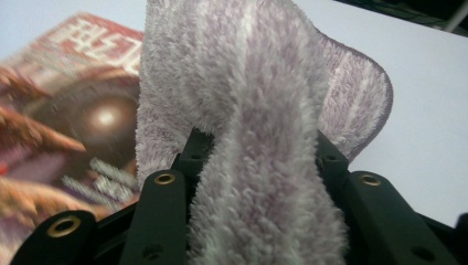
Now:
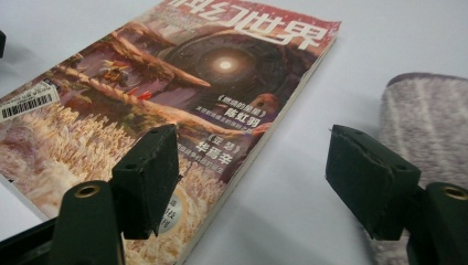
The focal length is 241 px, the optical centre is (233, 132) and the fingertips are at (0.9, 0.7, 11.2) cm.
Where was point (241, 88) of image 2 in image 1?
[118, 149]
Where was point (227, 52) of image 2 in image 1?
[111, 101]
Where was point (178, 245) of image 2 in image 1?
out of view
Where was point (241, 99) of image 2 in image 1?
[116, 164]
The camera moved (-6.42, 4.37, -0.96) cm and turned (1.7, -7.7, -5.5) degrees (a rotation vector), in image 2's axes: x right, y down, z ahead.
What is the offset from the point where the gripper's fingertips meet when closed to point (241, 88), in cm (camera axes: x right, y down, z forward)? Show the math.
Same point in image 1: (118, 149)
Lens distortion: small
With the camera's turn undone = (118, 149) rotated by (-1.7, 7.7, 5.5) degrees = (154, 146)
Disparity in x = 154 - 241 = -87 px
Pixels from centre = 154 - 233 = -79 px
Depth = (focal length * move right - pixels from centre * move ahead) / disparity = (241 * (-6.42) - (-79) * (-0.96)) / (-87) = (-1547.22 - 75.84) / (-87) = -1623.06 / (-87) = 18.7 cm
Right of the camera = (x - centre x) * depth / focal length = (241 - 233) * 18.7 / 241 = 0.6 cm
Down from the camera = (y - centre y) * depth / focal length = (88 - 132) * 18.7 / 241 = -3.4 cm
From the fingertips = (right, down, depth) - fingertips = (0.6, -3.4, 18.7) - (0.9, 0.7, 11.2) = (-0.3, -4.1, 7.5) cm
Between the fingers? no
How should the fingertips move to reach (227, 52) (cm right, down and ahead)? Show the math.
Same point in image 1: (111, 101)
Lens distortion: small
With the camera's turn undone = (111, 101) rotated by (-1.7, 7.7, 5.5) degrees = (153, 100)
Disparity in x = 153 - 227 = -74 px
Pixels from centre = 153 - 233 = -80 px
Depth = (focal length * move right - pixels from centre * move ahead) / disparity = (241 * (-6.42) - (-80) * (-0.96)) / (-74) = (-1547.22 - 76.8) / (-74) = -1624.02 / (-74) = 21.9 cm
Right of the camera = (x - centre x) * depth / focal length = (227 - 233) * 21.9 / 241 = -0.5 cm
Down from the camera = (y - centre y) * depth / focal length = (52 - 132) * 21.9 / 241 = -7.3 cm
From the fingertips = (right, down, depth) - fingertips = (-0.5, -7.3, 21.9) - (0.9, 0.7, 11.2) = (-1.4, -8.0, 10.7) cm
Between the fingers? no
